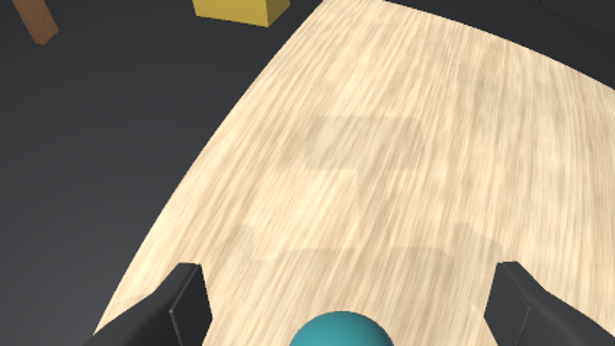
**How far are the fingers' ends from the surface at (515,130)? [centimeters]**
17.2 centimeters

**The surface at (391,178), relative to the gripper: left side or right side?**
Right

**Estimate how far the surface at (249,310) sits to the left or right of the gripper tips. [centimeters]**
Left 4.5 centimeters

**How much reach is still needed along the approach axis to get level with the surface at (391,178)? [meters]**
0.089 meters

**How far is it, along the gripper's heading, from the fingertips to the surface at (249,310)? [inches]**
1.2 inches

